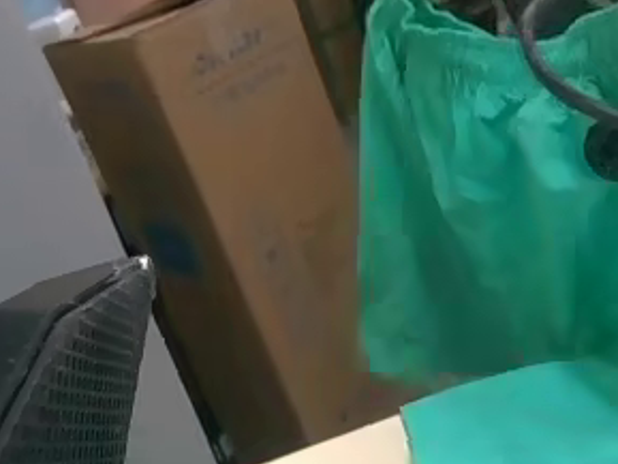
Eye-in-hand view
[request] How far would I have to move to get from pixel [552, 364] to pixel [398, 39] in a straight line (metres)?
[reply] about 0.188 m
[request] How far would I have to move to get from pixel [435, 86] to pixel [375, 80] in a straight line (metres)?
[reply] about 0.038 m
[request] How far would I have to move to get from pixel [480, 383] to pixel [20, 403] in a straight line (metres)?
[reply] about 0.373 m
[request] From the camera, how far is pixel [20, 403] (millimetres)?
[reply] about 71 mm
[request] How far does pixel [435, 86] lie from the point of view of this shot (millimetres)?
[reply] about 440 mm
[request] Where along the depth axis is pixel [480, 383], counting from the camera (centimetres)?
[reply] about 42.3 cm
